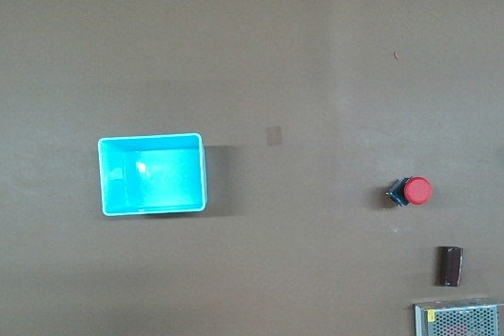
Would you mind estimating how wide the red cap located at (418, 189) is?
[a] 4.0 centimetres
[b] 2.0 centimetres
[a] 4.0 centimetres
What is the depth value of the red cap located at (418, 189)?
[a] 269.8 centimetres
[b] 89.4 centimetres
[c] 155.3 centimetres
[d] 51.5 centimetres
[d] 51.5 centimetres
